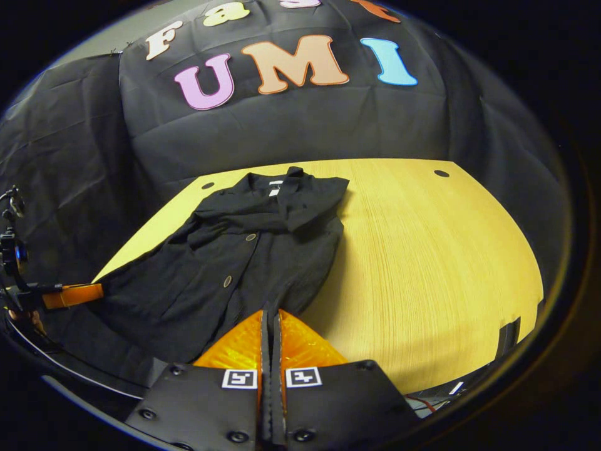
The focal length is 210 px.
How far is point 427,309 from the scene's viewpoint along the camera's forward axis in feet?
0.734

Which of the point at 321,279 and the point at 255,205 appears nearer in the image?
the point at 321,279

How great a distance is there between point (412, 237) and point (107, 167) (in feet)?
4.393

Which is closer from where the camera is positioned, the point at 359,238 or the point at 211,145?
the point at 359,238

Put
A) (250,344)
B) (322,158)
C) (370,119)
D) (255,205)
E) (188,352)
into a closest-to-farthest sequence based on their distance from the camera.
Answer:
(250,344), (188,352), (255,205), (370,119), (322,158)

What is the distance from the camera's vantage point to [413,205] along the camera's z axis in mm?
453

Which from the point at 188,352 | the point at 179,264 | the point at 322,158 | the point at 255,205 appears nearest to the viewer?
the point at 188,352

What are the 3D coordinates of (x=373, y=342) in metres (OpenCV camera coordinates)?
(0.096, 0.153, 0.200)

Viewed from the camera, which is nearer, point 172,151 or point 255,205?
point 255,205

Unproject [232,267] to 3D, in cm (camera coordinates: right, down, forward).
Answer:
(-11.2, 7.9, 32.6)

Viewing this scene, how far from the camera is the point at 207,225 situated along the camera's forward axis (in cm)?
43.1

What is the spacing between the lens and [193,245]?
378mm

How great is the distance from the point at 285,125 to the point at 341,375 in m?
0.905

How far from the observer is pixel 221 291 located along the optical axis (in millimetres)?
282

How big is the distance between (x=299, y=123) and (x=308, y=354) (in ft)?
2.883

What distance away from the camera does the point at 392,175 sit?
0.624 metres

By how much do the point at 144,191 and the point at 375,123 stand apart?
4.346 feet

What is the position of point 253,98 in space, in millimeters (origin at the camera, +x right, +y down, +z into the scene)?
(-161, -616, 708)

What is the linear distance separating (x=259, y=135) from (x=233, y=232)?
61.8 cm

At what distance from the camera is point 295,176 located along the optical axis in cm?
56.6

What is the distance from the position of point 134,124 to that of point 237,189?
0.934 metres

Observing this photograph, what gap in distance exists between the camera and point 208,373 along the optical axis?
0.055 metres

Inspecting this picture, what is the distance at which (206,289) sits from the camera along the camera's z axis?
0.286 metres
